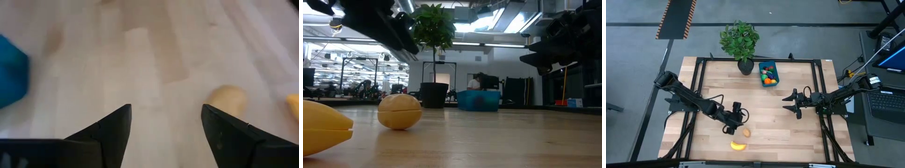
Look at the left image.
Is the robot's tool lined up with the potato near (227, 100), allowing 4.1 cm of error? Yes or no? No
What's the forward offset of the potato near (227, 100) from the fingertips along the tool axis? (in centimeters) 5.5
